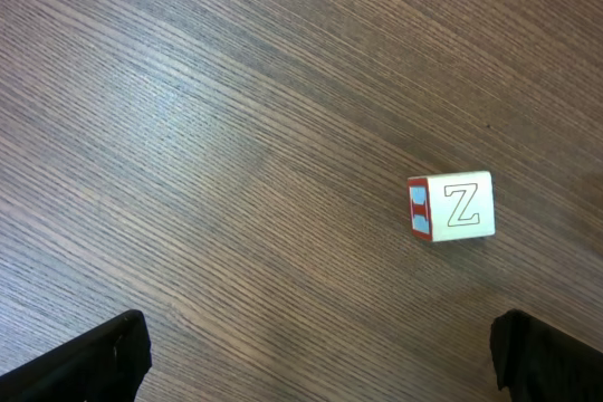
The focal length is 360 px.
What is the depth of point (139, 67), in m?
0.179
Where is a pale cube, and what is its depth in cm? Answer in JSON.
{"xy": [451, 197], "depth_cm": 16.3}
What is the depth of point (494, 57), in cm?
19.5
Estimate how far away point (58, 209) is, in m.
0.177
